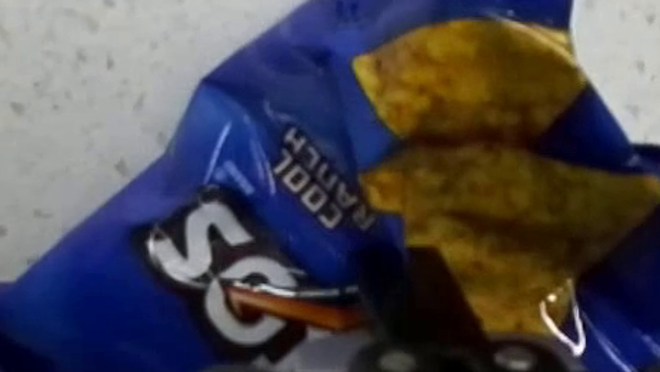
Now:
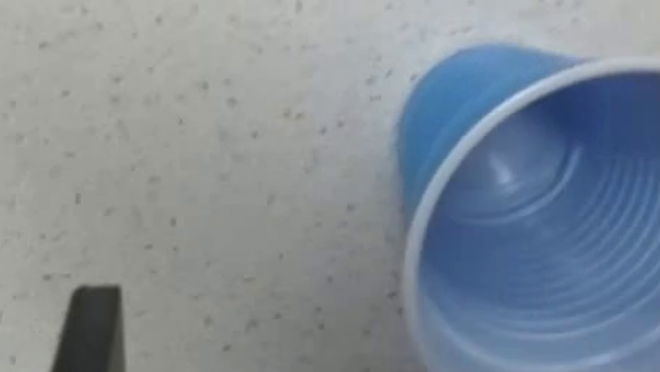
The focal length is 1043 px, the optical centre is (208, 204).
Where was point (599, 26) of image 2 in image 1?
out of view
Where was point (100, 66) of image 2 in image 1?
out of view
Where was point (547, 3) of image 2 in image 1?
out of view
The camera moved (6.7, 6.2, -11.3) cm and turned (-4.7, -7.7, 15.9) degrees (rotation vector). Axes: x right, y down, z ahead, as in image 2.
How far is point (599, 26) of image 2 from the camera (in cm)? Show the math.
Match in image 1: out of view, so can't triangulate
Depth by eye ≈ 32.3 cm
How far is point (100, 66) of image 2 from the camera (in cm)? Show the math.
Match in image 1: out of view, so can't triangulate
Depth by eye ≈ 33.3 cm
